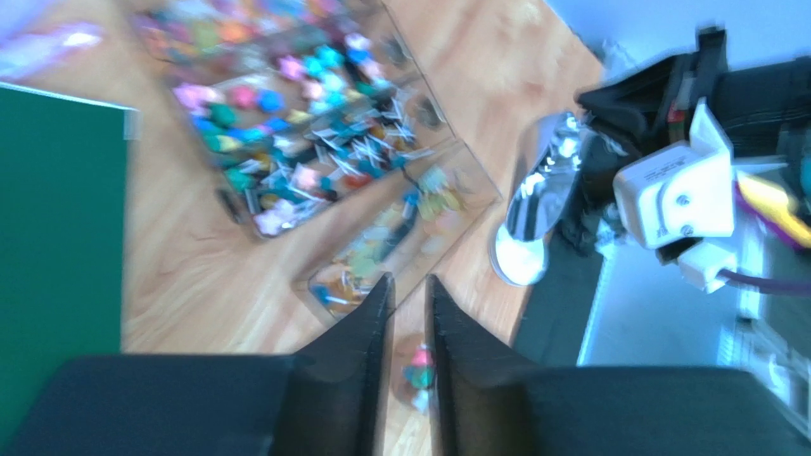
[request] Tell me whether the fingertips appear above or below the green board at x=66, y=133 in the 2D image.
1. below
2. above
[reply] 1
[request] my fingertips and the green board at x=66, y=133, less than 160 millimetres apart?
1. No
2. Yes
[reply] 1
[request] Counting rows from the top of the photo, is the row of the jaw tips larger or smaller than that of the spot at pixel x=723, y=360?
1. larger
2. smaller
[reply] 2
